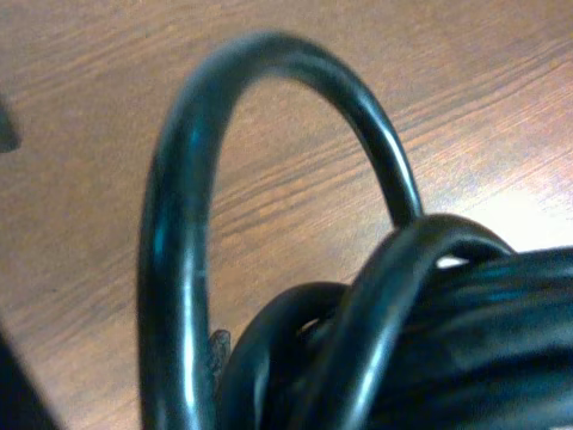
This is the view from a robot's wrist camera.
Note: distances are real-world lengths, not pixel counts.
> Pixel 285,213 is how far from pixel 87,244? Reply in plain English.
The straight-line distance between pixel 87,244 and pixel 285,213 is 153 millimetres.
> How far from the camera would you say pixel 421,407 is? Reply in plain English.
Pixel 421,407 has a depth from the camera of 73 millimetres.
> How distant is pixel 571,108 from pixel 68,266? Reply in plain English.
A string stretched from pixel 68,266 to pixel 571,108 would measure 468 millimetres.
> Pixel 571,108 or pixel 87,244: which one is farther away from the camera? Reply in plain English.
Comparing pixel 87,244 and pixel 571,108, the more distant object is pixel 571,108.
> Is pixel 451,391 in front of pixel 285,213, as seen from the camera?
yes
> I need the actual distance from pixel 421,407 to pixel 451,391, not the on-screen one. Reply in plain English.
Pixel 421,407 and pixel 451,391 are 7 millimetres apart.
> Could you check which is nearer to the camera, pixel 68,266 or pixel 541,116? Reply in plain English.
Of the two, pixel 68,266 and pixel 541,116, the one nearest the camera is pixel 68,266.
